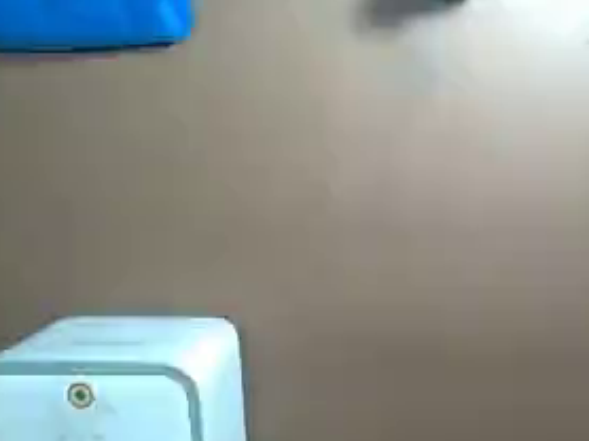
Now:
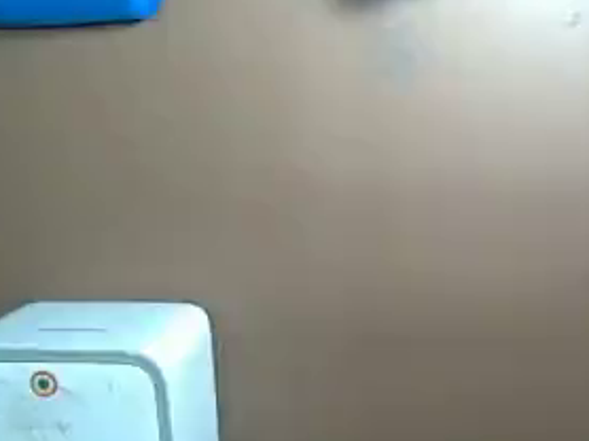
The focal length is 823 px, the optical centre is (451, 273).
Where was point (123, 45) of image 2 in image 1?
[157, 67]
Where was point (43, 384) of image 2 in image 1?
[80, 396]
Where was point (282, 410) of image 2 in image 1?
[309, 422]
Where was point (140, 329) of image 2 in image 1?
[174, 342]
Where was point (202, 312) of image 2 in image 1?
[231, 327]
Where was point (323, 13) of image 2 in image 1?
[350, 34]
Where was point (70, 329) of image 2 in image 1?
[105, 343]
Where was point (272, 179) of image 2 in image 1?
[299, 195]
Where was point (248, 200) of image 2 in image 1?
[276, 216]
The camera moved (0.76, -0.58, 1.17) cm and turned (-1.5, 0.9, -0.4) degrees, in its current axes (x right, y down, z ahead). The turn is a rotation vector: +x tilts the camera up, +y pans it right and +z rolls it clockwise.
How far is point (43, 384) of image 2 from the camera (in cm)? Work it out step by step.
Match in image 1: (80, 396)
Lens distortion: small
Corrected for the turn = (80, 396) rotated by (1.5, -0.9, 0.4) degrees = (65, 372)
Shift in x = 65 − 43 = 22 px
Pixels from centre = 65 − 451 = -386 px
Depth = (focal length × move right − pixels from centre × move ahead) ÷ shift = (823 × 0.76 − (-386) × 1.17) ÷ 22 = (625.48 − (-451.62)) ÷ 22 = 1077.1 ÷ 22 = 49.0 cm
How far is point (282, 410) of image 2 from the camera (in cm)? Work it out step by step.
Match in image 1: (309, 422)
Lens distortion: small
Corrected for the turn = (309, 422) rotated by (1.5, -0.9, 0.4) degrees = (295, 399)
Shift in x = 295 − 282 = 13 px
Pixels from centre = 295 − 451 = -156 px
Depth = (focal length × move right − pixels from centre × move ahead) ÷ shift = (823 × 0.76 − (-156) × 1.17) ÷ 13 = (625.48 − (-182.52)) ÷ 13 = 808 ÷ 13 = 62.2 cm
